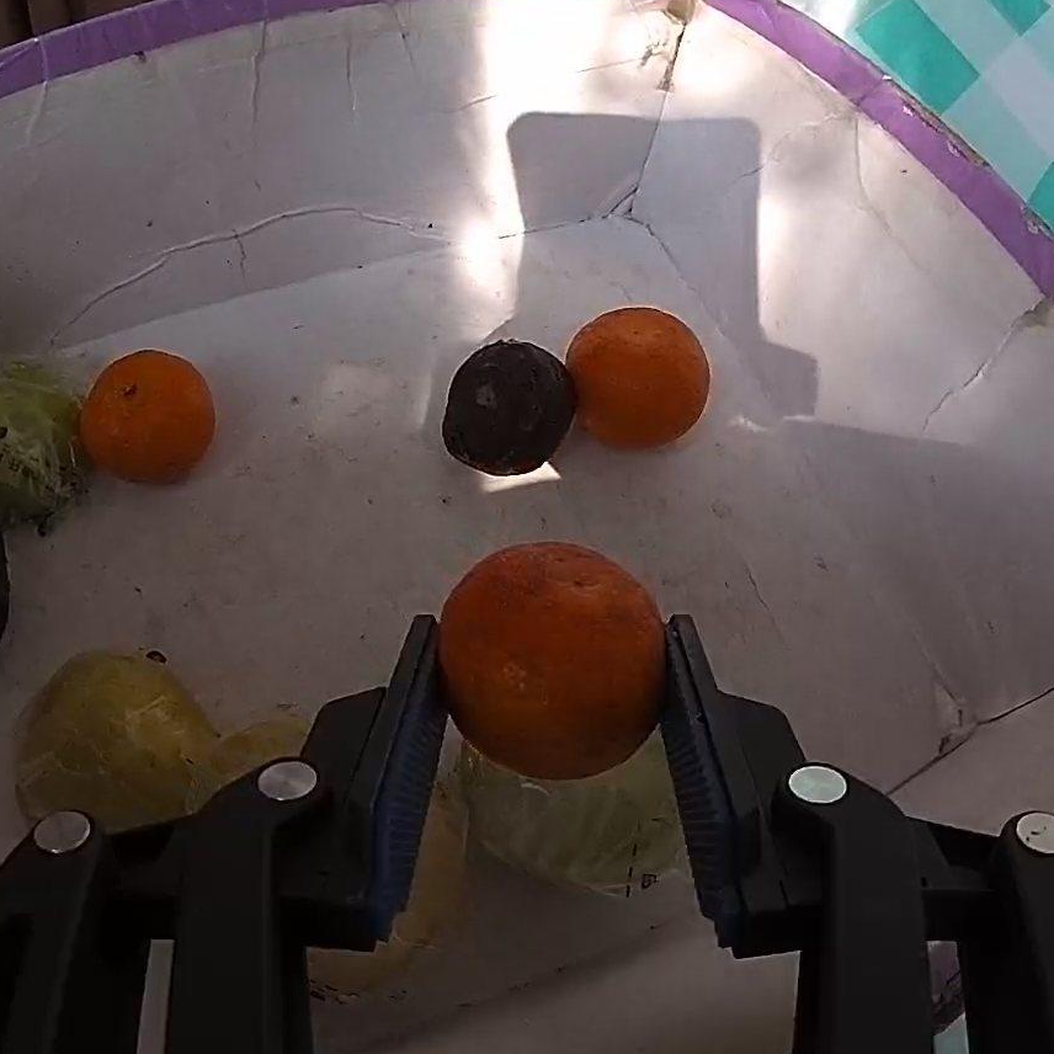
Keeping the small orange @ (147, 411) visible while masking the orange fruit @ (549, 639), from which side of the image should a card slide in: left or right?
Right
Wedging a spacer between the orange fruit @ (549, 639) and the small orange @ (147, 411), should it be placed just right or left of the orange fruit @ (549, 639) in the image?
Left
